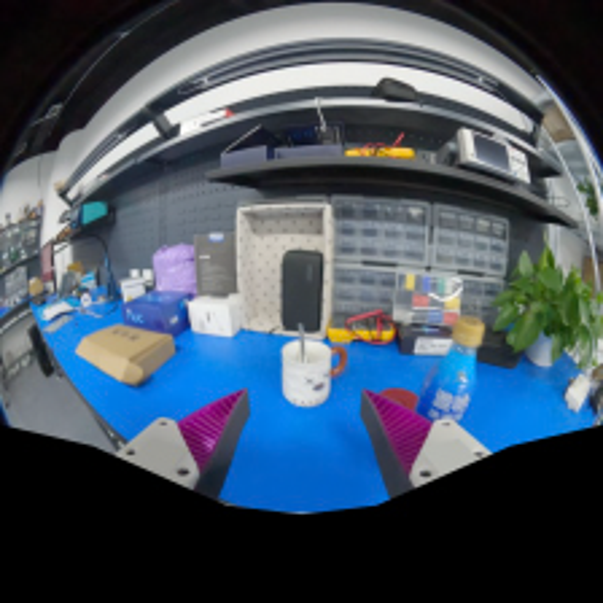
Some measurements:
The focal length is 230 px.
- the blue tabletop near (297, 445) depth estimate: 11 inches.
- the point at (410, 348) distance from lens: 21 inches.
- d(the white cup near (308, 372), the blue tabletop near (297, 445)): 4 inches.
